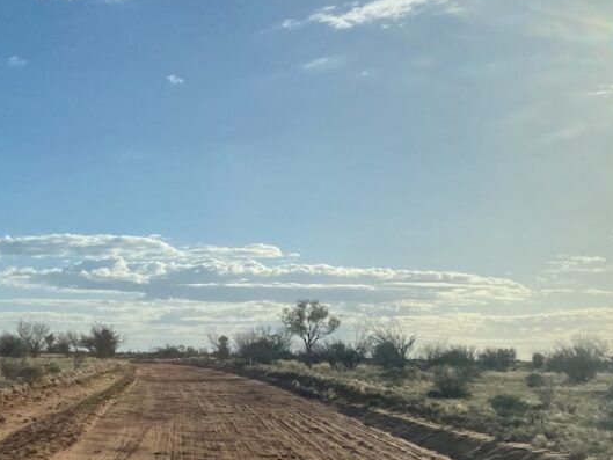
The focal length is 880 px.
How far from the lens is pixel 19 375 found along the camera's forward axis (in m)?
43.7

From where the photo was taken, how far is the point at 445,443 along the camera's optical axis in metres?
23.4

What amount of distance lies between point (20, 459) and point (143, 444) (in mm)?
4468

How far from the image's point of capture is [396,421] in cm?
2966

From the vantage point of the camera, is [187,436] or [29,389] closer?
[187,436]

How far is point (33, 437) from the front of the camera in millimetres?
22088

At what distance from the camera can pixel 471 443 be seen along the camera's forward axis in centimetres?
2222

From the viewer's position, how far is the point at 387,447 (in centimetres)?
2250

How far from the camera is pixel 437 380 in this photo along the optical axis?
147 ft

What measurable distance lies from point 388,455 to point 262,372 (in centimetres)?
5238

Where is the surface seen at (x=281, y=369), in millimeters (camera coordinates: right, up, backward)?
(-2122, -11577, -72142)

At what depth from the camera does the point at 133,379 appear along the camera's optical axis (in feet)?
191

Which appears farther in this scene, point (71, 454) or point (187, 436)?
point (187, 436)

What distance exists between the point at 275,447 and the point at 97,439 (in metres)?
4.78

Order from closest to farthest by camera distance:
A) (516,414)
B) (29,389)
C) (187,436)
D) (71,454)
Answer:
(71,454)
(187,436)
(516,414)
(29,389)

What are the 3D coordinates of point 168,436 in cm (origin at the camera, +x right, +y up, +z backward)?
(-382, -572, -2392)

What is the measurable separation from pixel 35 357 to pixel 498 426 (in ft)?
180

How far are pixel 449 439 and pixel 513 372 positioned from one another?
51275mm

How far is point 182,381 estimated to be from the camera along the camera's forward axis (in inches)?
2249

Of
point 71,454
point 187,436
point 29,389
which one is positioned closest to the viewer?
point 71,454

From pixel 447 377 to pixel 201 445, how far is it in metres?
25.1

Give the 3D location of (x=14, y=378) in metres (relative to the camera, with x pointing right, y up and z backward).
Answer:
(-14.36, -7.32, -42.56)
